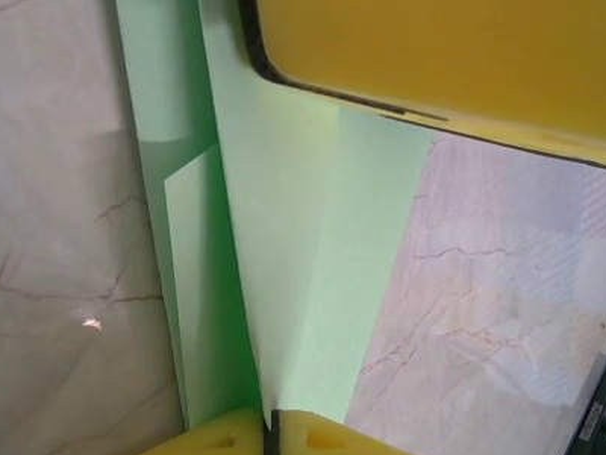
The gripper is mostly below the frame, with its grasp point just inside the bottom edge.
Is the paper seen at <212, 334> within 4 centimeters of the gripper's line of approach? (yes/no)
Yes.

